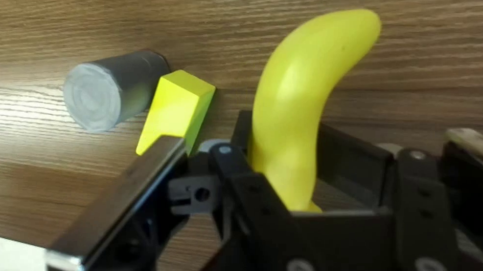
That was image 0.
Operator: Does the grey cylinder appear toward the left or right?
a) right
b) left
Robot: b
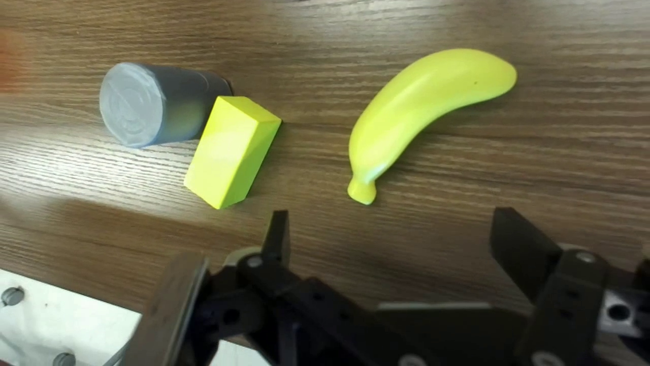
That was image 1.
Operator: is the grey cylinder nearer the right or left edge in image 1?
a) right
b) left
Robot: b
